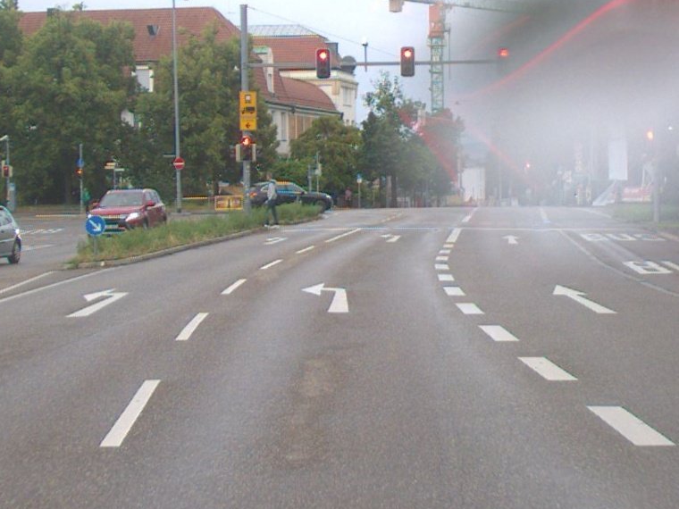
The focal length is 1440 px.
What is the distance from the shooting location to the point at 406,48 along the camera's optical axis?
52.3 meters

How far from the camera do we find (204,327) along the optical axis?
1560cm

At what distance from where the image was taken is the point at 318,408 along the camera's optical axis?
9947mm

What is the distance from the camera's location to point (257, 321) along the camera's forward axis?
1618 centimetres

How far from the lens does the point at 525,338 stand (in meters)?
14.2

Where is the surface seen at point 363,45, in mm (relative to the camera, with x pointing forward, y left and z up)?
(52295, -856, 7252)

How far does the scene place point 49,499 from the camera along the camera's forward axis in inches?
285

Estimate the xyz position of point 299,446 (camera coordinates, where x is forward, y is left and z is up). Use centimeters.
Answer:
(854, 23, -107)

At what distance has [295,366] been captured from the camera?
12.3m

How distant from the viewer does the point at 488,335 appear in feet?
47.8

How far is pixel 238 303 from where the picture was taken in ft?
60.3

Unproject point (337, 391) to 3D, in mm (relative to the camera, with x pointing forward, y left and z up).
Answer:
(10722, 13, -962)
